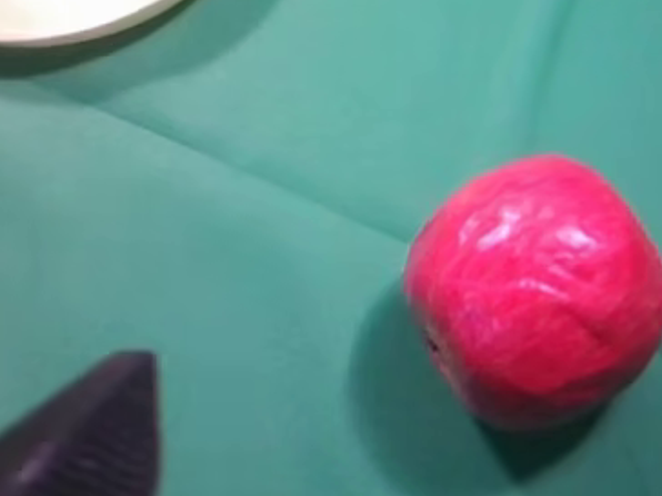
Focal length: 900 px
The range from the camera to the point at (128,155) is 37.2 centimeters.
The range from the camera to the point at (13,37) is 38.1 centimeters.
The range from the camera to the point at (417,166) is 36.0 centimeters.
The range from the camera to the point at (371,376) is 32.8 centimeters.
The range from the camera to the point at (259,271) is 34.8 centimeters.
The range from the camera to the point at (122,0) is 39.9 centimeters.
